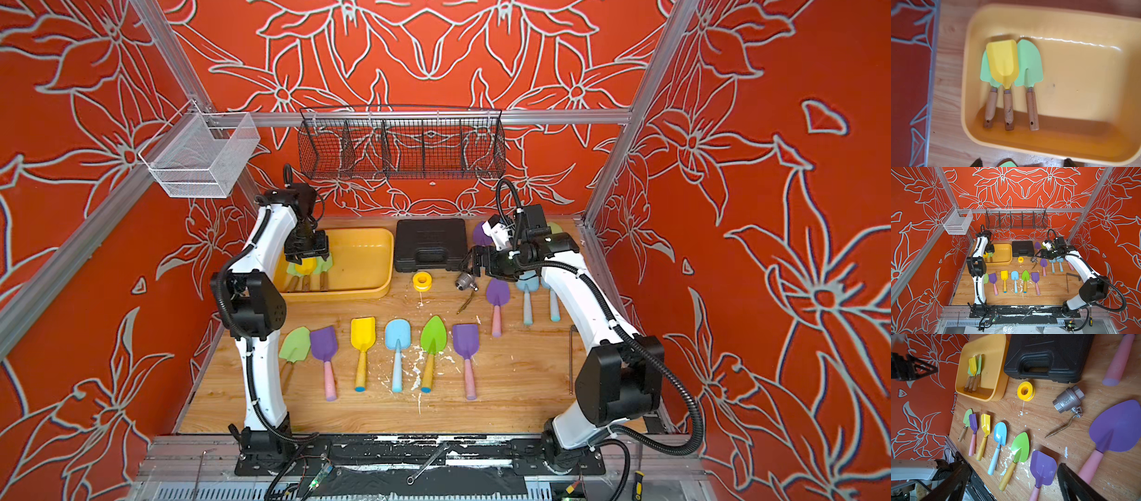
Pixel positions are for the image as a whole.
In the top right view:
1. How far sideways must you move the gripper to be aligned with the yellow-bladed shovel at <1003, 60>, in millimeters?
left: 41 millimeters
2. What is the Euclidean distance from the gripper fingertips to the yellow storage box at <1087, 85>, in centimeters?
24.4 centimeters
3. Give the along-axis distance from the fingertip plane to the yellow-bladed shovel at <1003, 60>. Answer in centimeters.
19.7 centimeters
